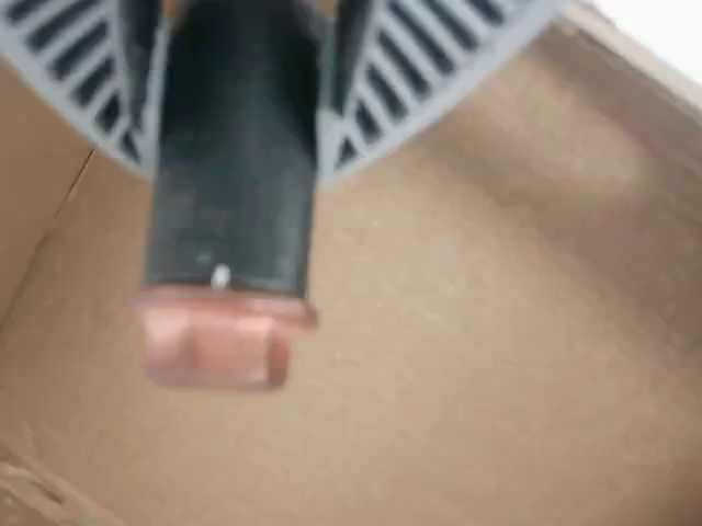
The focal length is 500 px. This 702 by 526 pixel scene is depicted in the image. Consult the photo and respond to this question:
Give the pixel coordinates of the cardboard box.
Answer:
[516, 330]

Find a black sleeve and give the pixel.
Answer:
(231, 186)

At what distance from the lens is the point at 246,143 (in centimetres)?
10.1
